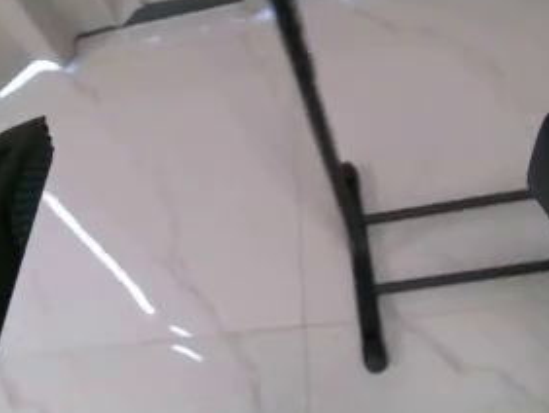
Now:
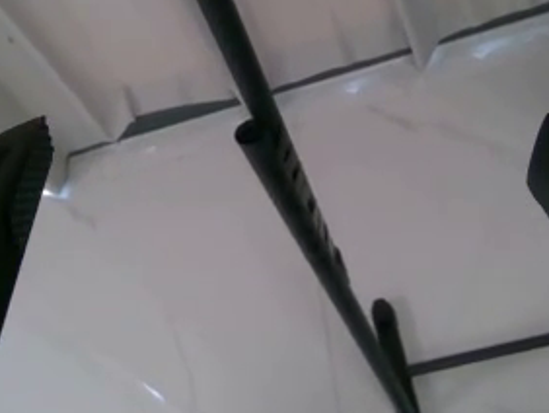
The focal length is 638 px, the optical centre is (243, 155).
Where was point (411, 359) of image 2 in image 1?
[368, 210]
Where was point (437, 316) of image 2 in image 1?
[397, 177]
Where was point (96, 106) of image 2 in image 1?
out of view
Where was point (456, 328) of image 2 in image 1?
[412, 191]
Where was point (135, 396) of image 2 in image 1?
[123, 234]
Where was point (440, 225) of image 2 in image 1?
[409, 109]
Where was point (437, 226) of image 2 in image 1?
[406, 111]
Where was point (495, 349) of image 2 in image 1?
[443, 207]
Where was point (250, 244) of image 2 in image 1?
[238, 118]
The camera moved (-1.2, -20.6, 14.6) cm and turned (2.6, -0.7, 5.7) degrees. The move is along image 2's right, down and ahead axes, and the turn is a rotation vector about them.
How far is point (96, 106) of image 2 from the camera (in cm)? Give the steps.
In image 1: out of view, so can't triangulate
Depth by eye: about 159.7 cm
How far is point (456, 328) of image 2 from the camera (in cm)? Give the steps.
In image 1: (412, 191)
Lens distortion: small
Corrected for the turn = (412, 191) rotated by (-2.6, 0.7, -5.7) degrees = (425, 203)
Parallax in y = 203 - 328 = -125 px
Pixels from centre = 203 - 155 = 48 px
Depth = (focal length * move down - pixels from centre * move ahead) / parallax = (638 * (-20.6) - 48 * 14.6) / (-125) = (-13142.8 - 700.8) / (-125) = -13843.6 / (-125) = 110.7 cm
